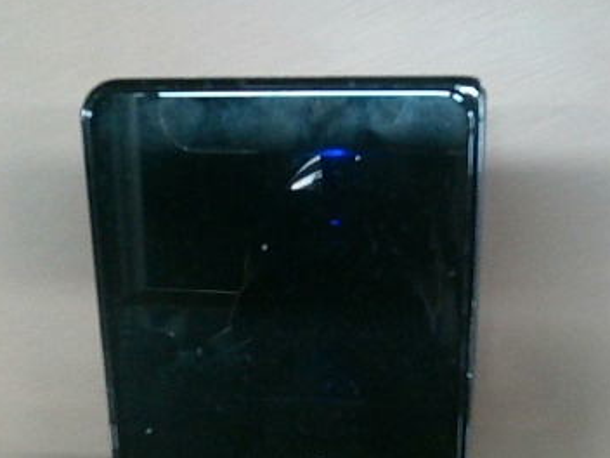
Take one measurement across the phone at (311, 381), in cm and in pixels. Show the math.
Physical size ≈ 6.7 cm
Endpoints: (108, 381), (470, 381)
Size in the image = 470 − 108 = 362 px
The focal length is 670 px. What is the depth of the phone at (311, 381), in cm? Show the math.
Depth = focal length × physical size ÷ size in the image = 670 × 6.7 ÷ 362 = 12.4 cm
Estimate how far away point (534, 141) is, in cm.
14.8
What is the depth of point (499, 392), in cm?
15.9
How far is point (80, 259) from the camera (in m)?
0.160
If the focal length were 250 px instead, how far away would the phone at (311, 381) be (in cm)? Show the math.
Depth = focal length × physical size ÷ size in the image = 250 × 6.7 ÷ 362 = 4.6 cm
